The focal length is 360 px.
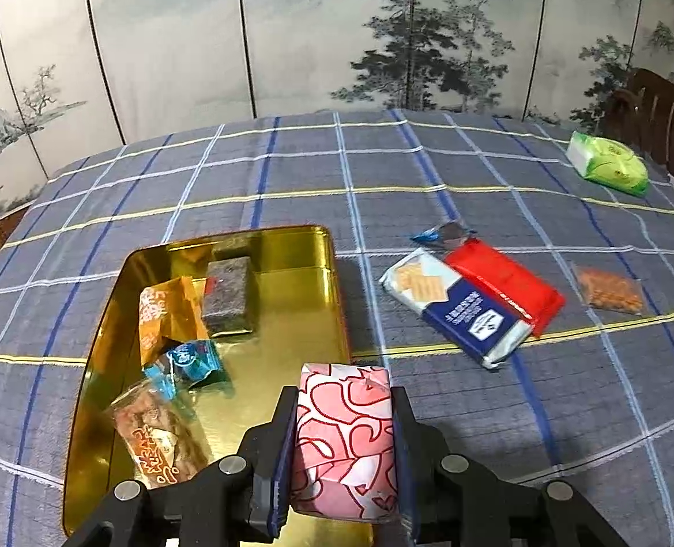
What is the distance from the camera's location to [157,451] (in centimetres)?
17.2

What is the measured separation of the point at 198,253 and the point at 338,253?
12.6 cm

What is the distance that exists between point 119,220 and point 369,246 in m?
0.32

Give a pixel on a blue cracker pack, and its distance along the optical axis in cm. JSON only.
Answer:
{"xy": [457, 306], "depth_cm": 26.0}

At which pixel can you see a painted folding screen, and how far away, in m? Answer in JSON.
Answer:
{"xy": [289, 14], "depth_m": 0.840}

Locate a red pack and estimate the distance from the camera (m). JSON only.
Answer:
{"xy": [505, 283], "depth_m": 0.280}

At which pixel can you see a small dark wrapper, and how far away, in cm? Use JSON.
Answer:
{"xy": [444, 232], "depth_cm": 32.0}

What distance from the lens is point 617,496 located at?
5.95 inches

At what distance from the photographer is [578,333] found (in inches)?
10.00

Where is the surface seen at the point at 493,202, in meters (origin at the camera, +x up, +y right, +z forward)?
(0.088, 0.185, 0.390)

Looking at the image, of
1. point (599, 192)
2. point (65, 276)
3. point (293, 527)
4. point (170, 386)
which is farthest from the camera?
point (599, 192)

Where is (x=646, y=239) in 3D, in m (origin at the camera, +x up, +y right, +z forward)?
(0.060, 0.426, 0.353)

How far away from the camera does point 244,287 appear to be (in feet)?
0.87

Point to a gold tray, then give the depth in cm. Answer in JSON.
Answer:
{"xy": [283, 319], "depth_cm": 27.5}

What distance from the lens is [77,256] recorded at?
0.35 m

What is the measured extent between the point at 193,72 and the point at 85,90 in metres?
0.42

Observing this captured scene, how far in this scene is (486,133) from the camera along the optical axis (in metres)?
0.55

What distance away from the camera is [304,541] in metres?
0.16

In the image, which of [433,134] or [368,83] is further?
[368,83]

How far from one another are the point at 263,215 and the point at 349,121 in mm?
293

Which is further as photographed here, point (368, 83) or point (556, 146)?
point (368, 83)

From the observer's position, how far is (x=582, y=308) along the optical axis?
0.27 metres
